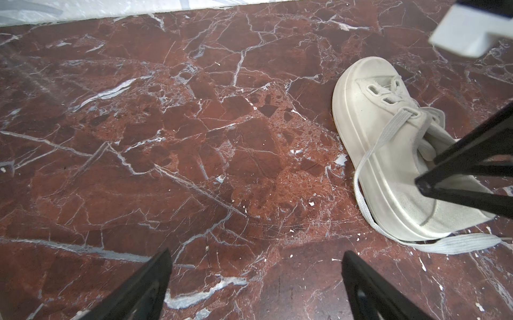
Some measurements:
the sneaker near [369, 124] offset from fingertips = Right: 149 millimeters / up: 21 millimeters / forward: 163 millimeters.
